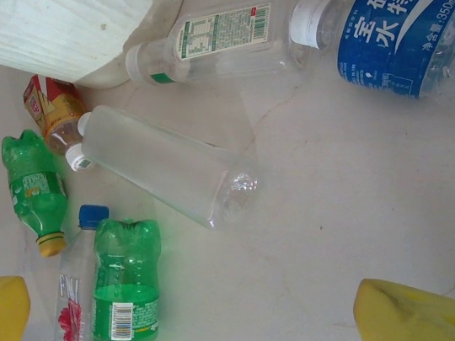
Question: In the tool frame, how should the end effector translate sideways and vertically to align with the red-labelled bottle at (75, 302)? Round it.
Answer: 11 centimetres to the left / 18 centimetres down

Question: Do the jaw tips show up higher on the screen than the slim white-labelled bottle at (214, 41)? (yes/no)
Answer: No

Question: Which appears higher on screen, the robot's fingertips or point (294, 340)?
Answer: The robot's fingertips

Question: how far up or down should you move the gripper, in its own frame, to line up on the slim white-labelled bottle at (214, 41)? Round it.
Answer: 5 centimetres up

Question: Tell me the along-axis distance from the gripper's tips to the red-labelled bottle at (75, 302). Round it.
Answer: ~16 centimetres

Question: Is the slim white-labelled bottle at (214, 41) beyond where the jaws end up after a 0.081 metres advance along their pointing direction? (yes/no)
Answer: Yes

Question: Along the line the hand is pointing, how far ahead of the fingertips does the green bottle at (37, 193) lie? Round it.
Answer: ~27 centimetres

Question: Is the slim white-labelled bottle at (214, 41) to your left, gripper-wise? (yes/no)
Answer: No

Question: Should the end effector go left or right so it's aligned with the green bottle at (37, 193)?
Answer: Left

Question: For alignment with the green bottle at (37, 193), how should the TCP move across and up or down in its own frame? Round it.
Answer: 18 centimetres to the left / 12 centimetres down

